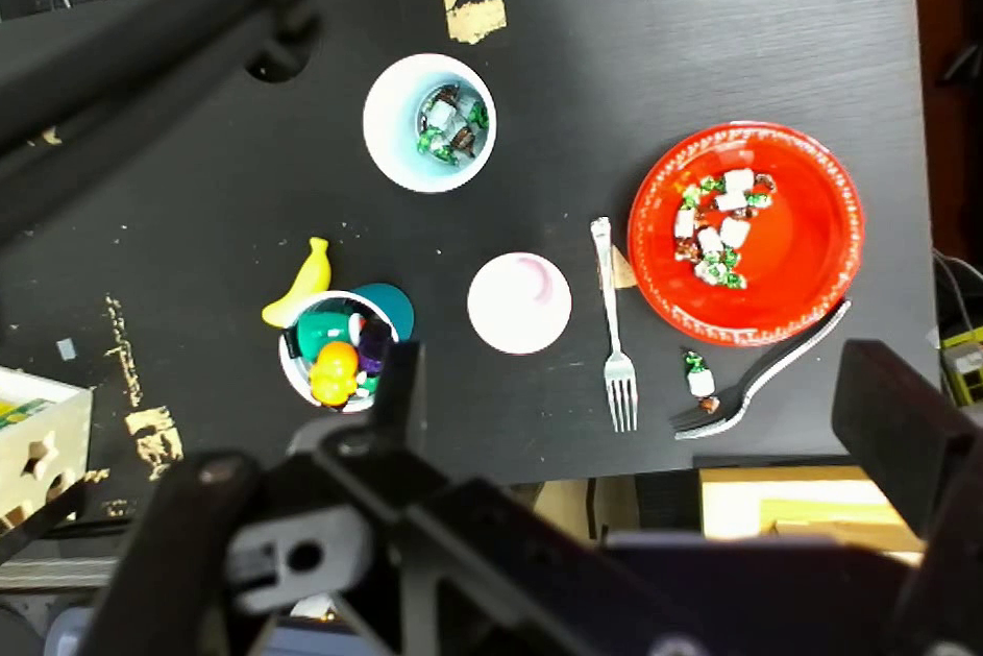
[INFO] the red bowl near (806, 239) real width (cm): 17.9
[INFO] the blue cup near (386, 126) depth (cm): 58.6
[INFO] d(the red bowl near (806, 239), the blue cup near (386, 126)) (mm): 353
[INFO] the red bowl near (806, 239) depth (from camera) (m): 0.630
